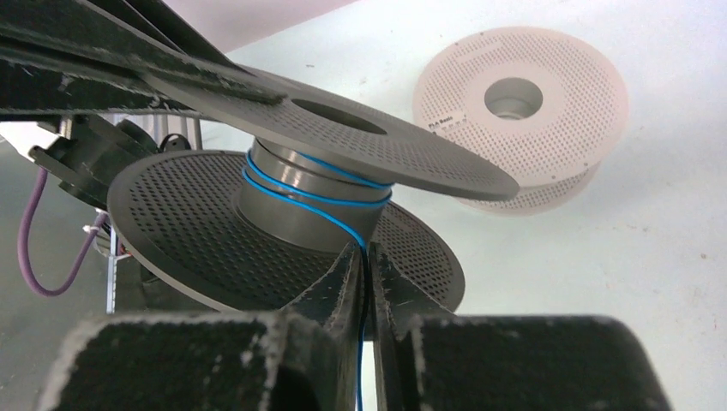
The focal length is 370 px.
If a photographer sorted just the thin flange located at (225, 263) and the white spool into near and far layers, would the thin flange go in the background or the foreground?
The foreground
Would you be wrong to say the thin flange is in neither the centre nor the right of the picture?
No
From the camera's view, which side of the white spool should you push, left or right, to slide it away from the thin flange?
Left
